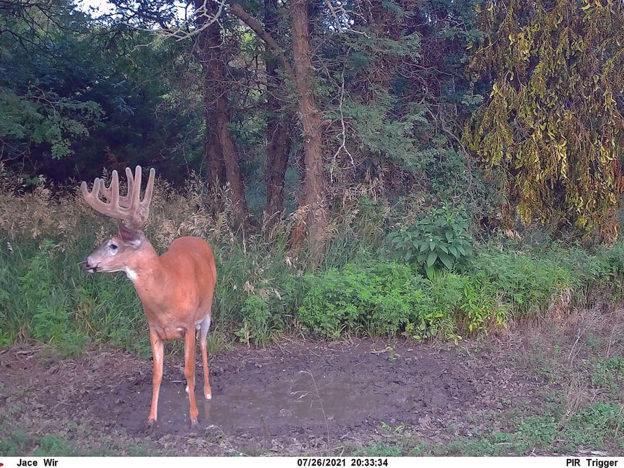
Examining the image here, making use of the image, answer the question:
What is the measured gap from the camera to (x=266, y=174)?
448 inches

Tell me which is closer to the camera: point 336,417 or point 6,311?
point 336,417

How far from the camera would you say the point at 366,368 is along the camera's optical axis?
240 inches

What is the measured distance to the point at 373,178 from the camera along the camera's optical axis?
29.5ft

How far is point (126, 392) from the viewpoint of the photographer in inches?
214

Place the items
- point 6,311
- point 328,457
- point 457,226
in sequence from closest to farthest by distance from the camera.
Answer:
1. point 328,457
2. point 6,311
3. point 457,226

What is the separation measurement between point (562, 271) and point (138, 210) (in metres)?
5.32

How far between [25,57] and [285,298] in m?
7.11

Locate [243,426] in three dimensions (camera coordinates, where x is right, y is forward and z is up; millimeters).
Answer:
(-522, 4831, -1469)

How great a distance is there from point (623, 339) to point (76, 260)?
19.5 ft

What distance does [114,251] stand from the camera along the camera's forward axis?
14.7ft

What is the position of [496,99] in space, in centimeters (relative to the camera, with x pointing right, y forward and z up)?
(252, 871, 184)

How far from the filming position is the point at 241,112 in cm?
1049

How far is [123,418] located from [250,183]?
9.02 meters

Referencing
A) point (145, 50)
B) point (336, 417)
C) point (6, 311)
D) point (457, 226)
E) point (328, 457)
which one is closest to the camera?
point (328, 457)

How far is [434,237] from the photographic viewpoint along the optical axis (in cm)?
739

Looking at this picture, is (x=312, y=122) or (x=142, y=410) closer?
(x=142, y=410)

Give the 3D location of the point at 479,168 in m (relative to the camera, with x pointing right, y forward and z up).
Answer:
(2.38, 9.06, 0.93)

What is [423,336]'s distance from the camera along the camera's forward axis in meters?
6.81

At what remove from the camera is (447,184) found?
904 cm

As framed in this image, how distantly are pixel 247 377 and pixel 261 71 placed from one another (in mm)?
5586

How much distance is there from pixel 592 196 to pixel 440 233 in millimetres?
2766

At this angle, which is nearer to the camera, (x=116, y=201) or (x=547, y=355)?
(x=116, y=201)
